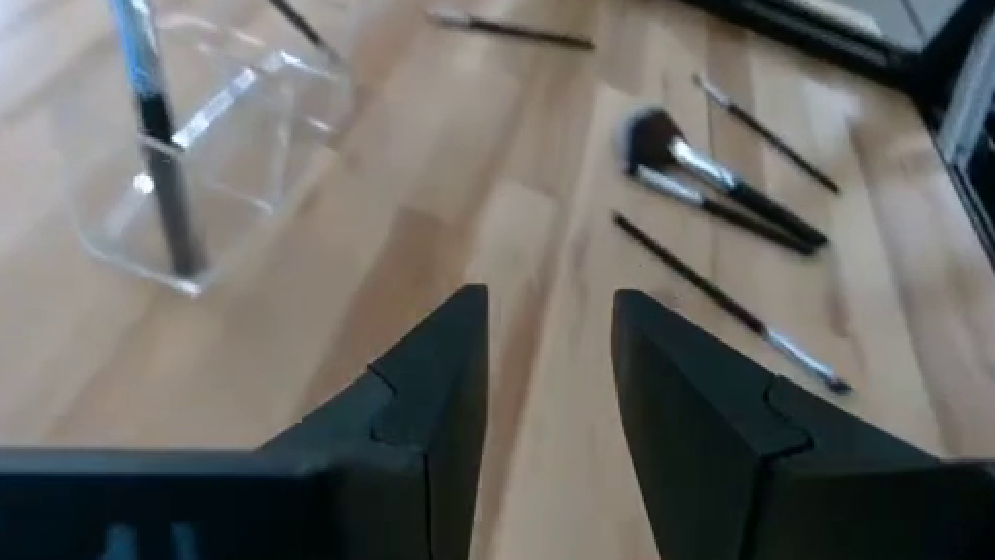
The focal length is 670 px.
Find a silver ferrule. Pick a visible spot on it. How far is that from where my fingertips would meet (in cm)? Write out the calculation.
Where the fingertips would meet: pixel (564, 323), depth ≈ 11.0 cm
Silver ferrule: pixel (688, 156), depth ≈ 44.1 cm
Forward = object depth − fingertip depth = 44.1 − 11.0 = 33.1 cm
Right of the fingertips ≈ 11.3 cm
Down from the fingertips ≈ -5.3 cm
Distance = √(forward² + right² + down²) = √(33.1² + 11.3² + (-5.3)²) = 35.4 cm
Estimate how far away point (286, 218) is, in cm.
31.7
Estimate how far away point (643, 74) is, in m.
0.519
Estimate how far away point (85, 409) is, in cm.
23.1
